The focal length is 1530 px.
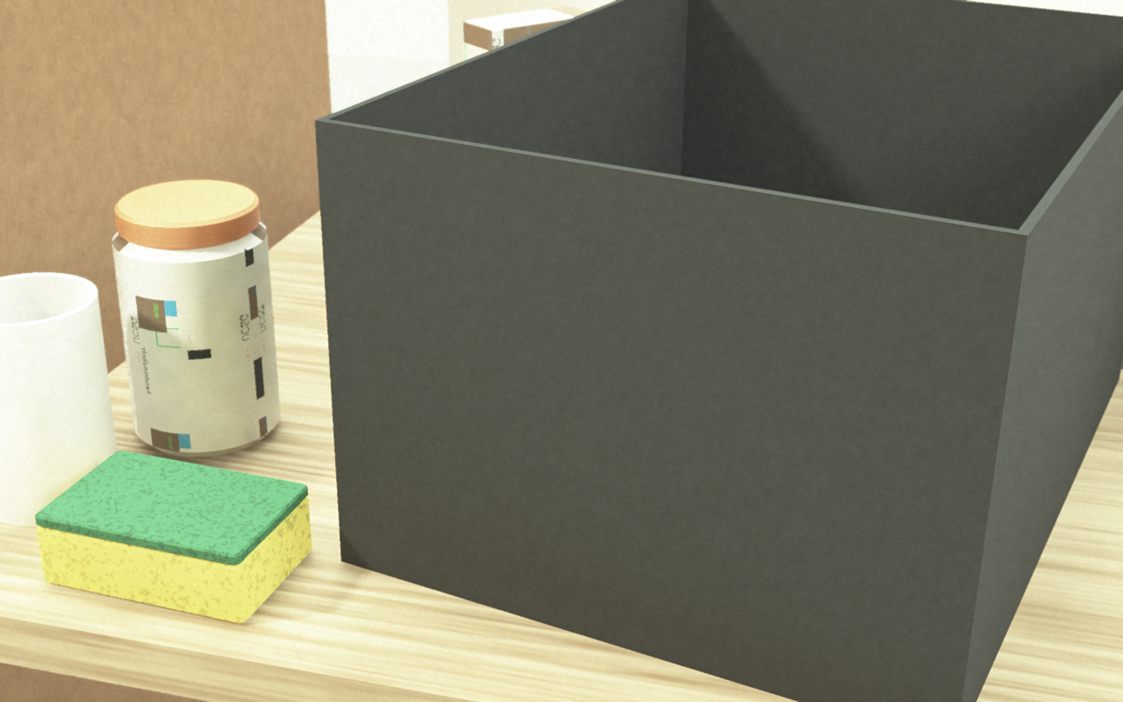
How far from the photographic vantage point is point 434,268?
650 millimetres

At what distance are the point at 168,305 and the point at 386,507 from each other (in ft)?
0.578

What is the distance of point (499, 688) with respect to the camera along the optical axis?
0.650 m

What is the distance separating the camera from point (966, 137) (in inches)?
36.44

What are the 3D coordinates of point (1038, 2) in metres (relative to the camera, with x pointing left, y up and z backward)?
(-0.420, 0.307, -1.343)

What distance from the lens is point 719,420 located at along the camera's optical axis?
0.611 metres

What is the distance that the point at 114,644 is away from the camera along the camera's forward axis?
68.8 cm

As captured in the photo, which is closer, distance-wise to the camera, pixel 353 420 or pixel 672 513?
pixel 672 513

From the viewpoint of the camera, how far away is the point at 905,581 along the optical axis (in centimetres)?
59.8

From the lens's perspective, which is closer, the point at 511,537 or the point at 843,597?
the point at 843,597

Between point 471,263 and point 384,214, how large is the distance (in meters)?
0.045

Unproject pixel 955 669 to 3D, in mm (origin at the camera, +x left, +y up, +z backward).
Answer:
(-156, -125, -602)

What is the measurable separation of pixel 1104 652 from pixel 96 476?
47.6 cm

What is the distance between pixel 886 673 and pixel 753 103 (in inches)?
18.34

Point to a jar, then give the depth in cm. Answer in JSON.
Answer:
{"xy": [196, 317], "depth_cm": 79.8}

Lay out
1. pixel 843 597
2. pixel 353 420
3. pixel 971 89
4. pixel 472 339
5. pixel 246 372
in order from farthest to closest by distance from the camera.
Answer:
pixel 971 89 > pixel 246 372 > pixel 353 420 > pixel 472 339 > pixel 843 597

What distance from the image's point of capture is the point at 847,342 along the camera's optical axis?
1.878 ft

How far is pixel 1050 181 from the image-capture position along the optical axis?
91.2 centimetres
